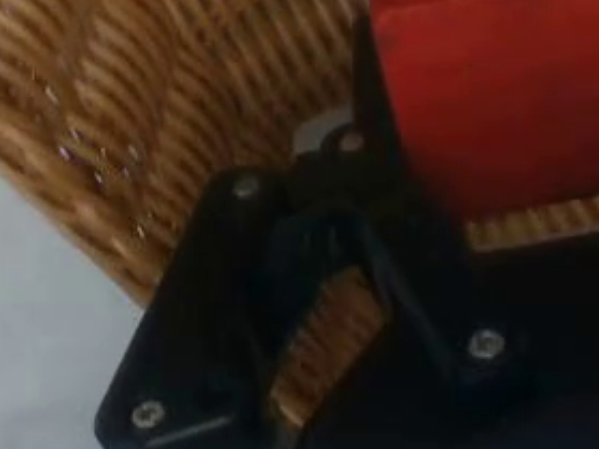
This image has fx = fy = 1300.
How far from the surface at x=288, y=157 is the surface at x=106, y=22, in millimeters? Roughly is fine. 62 millimetres
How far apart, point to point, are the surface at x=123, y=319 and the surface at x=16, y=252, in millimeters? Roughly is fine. 36 millimetres
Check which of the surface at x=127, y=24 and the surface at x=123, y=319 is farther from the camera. the surface at x=123, y=319
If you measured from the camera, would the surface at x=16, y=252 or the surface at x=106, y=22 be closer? the surface at x=106, y=22
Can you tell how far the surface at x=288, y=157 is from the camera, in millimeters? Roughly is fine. 330 millimetres
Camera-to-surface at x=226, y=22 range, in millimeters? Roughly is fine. 308 millimetres
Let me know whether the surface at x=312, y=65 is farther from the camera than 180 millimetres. yep
